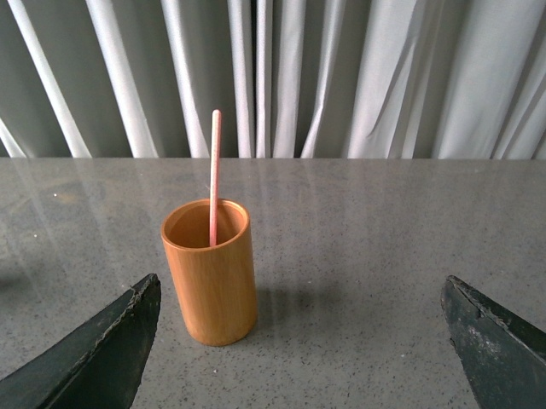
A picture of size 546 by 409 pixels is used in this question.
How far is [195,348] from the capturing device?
0.346 metres

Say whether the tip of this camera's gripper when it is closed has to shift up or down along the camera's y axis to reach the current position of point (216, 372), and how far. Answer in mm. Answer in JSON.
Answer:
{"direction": "down", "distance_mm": 136}

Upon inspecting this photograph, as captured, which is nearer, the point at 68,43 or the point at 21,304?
the point at 21,304

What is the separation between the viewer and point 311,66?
61.3 centimetres

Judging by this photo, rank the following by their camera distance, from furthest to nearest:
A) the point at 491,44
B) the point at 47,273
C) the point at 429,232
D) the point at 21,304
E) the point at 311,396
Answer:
the point at 491,44
the point at 429,232
the point at 47,273
the point at 21,304
the point at 311,396

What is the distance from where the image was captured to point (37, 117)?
2.362 ft

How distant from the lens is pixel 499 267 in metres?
0.436

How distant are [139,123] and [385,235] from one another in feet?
1.694

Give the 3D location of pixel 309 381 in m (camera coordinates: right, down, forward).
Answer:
(0.034, 0.163, 0.316)

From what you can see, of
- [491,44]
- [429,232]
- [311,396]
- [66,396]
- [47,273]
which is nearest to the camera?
[66,396]

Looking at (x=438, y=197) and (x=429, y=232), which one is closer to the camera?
(x=429, y=232)

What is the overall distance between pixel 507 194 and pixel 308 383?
1.613 feet

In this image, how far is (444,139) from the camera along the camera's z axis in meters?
0.683

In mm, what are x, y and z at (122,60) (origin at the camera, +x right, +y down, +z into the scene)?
(-271, -265, 607)

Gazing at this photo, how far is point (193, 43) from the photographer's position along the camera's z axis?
59.8 cm

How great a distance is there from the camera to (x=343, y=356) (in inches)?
13.24

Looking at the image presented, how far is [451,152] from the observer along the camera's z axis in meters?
0.686

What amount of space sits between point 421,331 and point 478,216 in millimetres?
265

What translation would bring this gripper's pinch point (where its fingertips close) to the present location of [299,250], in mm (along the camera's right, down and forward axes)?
(29, 37, 370)

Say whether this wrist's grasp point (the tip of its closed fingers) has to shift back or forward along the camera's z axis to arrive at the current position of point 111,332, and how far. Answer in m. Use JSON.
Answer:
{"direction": "back", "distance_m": 0.027}

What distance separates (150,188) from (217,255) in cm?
38.8

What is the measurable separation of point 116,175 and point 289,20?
1.408 feet

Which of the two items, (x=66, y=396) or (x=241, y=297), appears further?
(x=241, y=297)

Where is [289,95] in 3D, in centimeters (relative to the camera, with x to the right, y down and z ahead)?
(3.1, -20.8, 62.8)

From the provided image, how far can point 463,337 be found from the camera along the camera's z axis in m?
0.089

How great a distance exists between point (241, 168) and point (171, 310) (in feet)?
1.170

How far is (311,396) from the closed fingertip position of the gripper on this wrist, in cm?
25.3
